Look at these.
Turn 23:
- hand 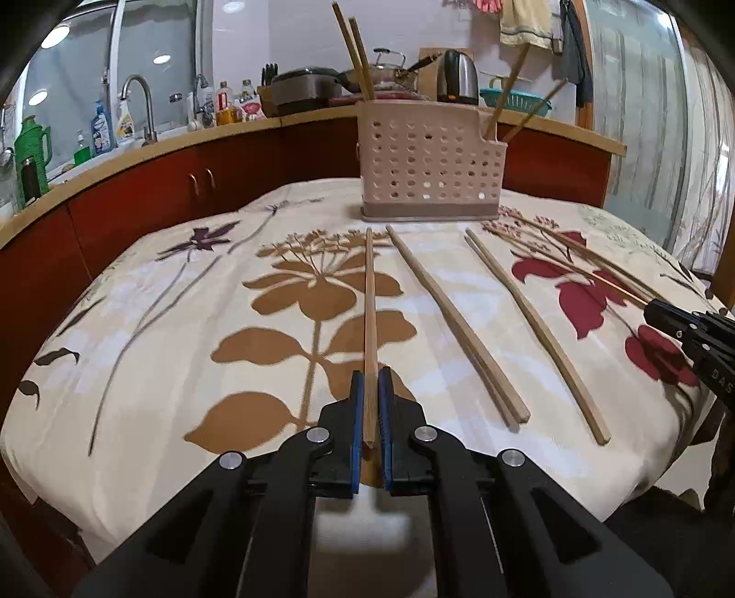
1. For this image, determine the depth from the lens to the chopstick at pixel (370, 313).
Roughly 17.9 centimeters from the viewpoint.
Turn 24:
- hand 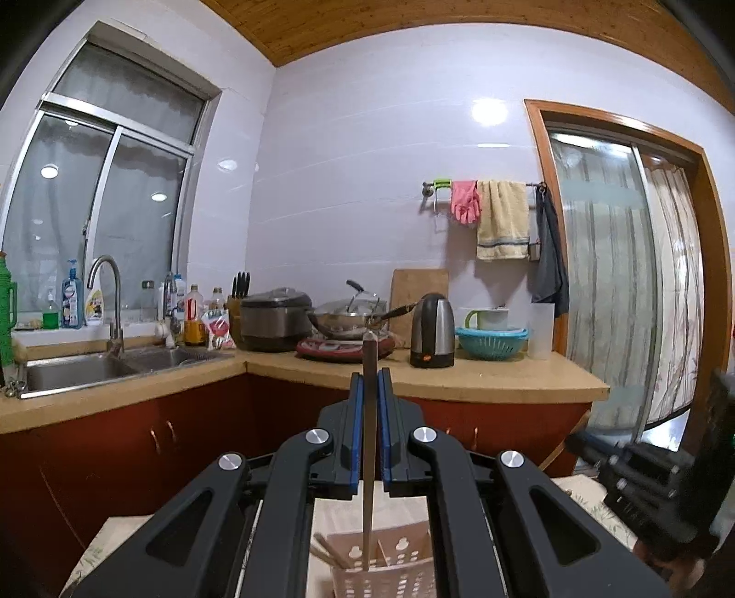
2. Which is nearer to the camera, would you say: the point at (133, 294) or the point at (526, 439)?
The point at (526, 439), I think.
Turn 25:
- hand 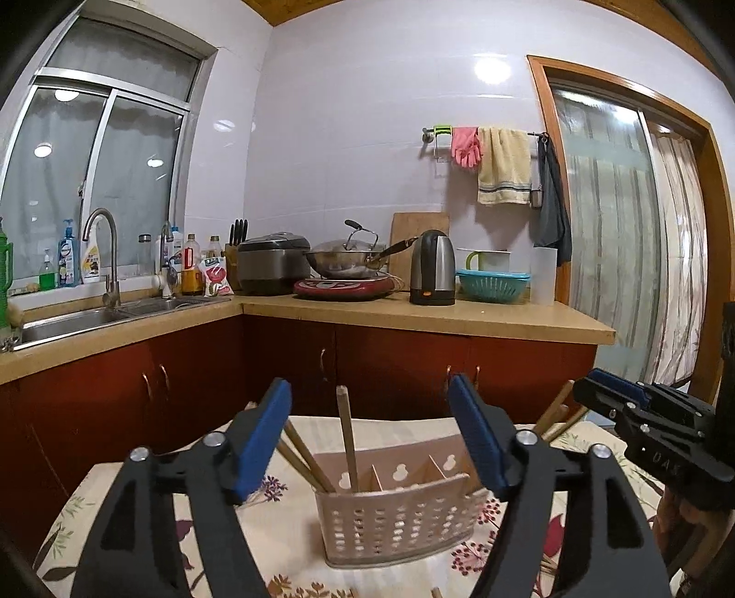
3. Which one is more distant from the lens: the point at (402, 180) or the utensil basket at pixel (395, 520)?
The point at (402, 180) is more distant.
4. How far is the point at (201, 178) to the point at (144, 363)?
About 111.5 centimeters.
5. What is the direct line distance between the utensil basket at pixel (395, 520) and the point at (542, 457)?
About 21.0 centimeters apart.
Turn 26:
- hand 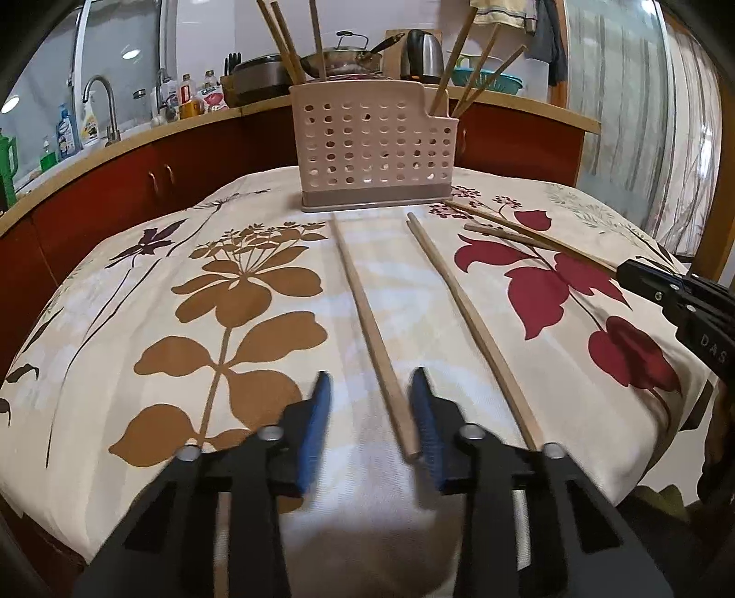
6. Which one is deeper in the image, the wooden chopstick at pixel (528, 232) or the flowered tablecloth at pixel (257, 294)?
The wooden chopstick is the more distant one.
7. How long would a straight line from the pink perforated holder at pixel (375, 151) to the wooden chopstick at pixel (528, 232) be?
Approximately 18.3 centimeters.
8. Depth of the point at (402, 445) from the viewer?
10.7 centimeters or so.
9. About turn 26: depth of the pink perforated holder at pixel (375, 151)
The camera is 26.4 centimeters from the pink perforated holder at pixel (375, 151).
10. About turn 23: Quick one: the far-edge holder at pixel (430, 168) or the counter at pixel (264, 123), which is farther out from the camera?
I'd go with the counter.
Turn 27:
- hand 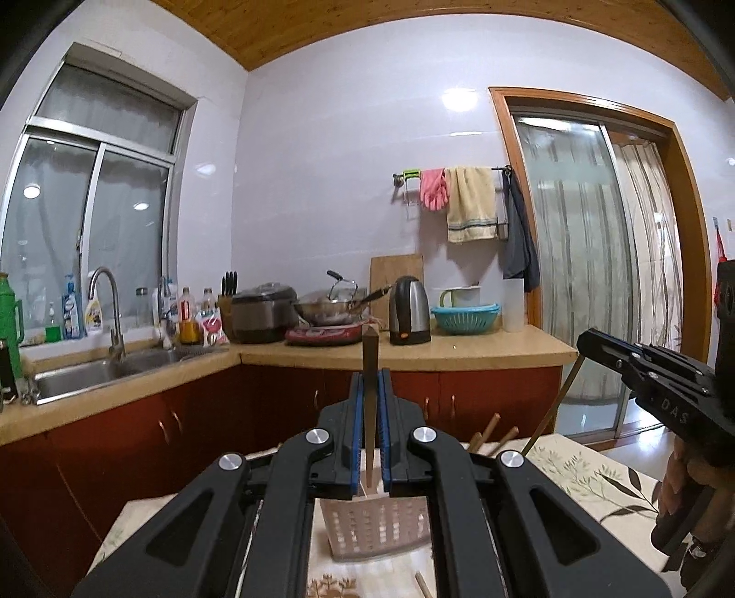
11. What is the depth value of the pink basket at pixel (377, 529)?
28.9 centimeters.
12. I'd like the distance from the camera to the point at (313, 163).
The depth is 144.3 centimeters.
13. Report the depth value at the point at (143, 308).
Maybe 109.0 centimeters.
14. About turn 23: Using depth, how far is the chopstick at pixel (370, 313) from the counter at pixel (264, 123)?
About 95.0 centimeters.
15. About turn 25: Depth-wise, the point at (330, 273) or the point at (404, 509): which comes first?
The point at (404, 509), I think.
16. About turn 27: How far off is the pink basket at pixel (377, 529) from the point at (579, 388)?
It comes to 163.6 centimeters.
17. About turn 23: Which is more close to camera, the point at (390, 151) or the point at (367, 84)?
The point at (367, 84), I think.
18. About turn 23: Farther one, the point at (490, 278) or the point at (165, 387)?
I think the point at (490, 278).
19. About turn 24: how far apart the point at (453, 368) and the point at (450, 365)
About 2.2 centimeters apart.
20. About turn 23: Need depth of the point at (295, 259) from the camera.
Its depth is about 25.9 centimeters.
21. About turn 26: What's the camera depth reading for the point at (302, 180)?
About 28.1 centimeters from the camera.
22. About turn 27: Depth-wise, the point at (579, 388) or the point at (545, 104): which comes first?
The point at (545, 104) sits closer.
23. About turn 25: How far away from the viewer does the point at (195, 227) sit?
It's roughly 121.2 centimeters from the lens.
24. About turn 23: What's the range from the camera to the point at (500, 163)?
It's about 29.1 centimeters away.
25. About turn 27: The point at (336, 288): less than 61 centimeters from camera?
nope
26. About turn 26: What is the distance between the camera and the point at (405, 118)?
24.5 centimeters.
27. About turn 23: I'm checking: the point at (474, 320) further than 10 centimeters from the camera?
yep
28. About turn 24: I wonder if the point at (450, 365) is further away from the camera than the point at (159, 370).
yep
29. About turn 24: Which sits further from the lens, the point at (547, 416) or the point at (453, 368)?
I think the point at (453, 368).
